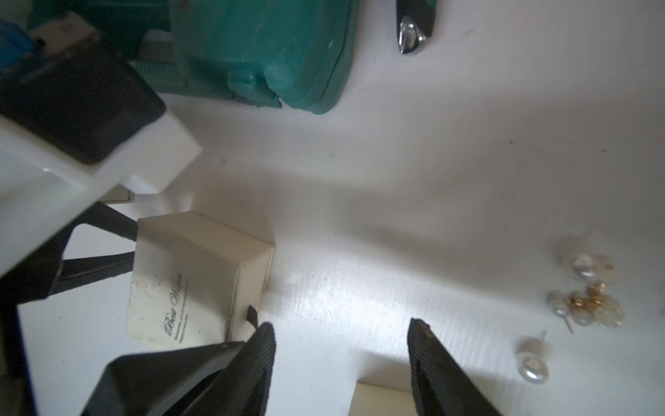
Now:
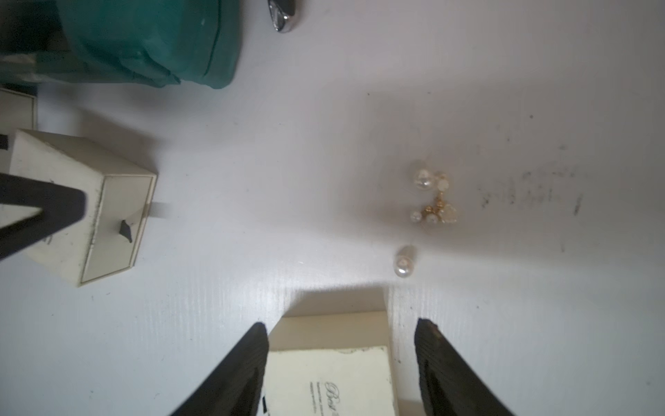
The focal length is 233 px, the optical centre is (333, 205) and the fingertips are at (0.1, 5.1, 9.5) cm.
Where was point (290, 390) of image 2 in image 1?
out of view
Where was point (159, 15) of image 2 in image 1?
[289, 34]
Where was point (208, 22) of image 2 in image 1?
[335, 44]
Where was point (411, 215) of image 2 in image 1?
[554, 306]
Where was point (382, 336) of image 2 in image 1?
out of view
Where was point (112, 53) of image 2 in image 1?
[218, 74]
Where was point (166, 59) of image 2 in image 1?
[286, 89]
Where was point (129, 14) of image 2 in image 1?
[252, 31]
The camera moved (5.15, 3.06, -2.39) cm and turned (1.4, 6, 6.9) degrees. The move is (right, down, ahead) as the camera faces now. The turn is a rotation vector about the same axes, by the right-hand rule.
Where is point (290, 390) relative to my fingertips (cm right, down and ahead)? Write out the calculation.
Match in image 1: out of view, so can't triangulate
Depth by eye ≈ 13.7 cm
Right of the camera ≈ -2.6 cm
Down from the camera ≈ 10.1 cm
From the fingertips = (right, down, depth) − fingertips = (-2.6, 10.1, 13.7) − (0.1, 5.1, 9.5) = (-2.7, 5.0, 4.2) cm
Between the fingers? no
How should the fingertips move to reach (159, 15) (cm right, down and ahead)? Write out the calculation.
Match in image 1: (289, 34)
Lens distortion: small
Without the rotation = (289, 34) rotated by (-1.4, -6, -6.9) degrees = (244, 46)
Shift in x = 244 − 159 = 85 px
Pixels from centre = 244 − 333 = -89 px
Depth = (focal length × move right − pixels from centre × move ahead) ÷ shift = (233 × 5.15 − (-89) × (-2.39)) ÷ 85 = (1199.95 − 212.71) ÷ 85 = 987.24 ÷ 85 = 11.6 cm
Right of the camera ≈ -8.7 cm
Down from the camera ≈ -8.9 cm
From the fingertips = (right, down, depth) − fingertips = (-8.7, -8.9, 11.6) − (0.1, 5.1, 9.5) = (-8.8, -14.0, 2.1) cm
Between the fingers? no
